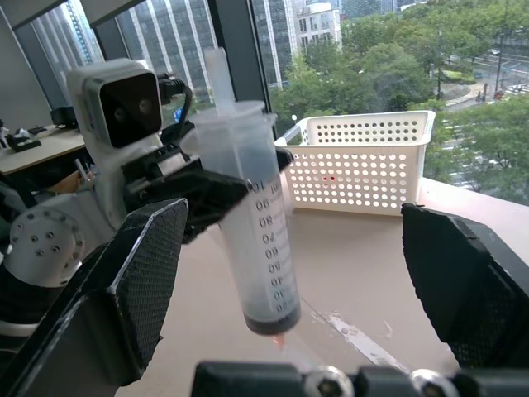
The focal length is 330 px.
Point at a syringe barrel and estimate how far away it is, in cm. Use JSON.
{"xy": [237, 149], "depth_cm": 18.9}
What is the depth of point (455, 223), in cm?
7.6
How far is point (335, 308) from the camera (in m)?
0.407
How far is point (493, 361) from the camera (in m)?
0.062
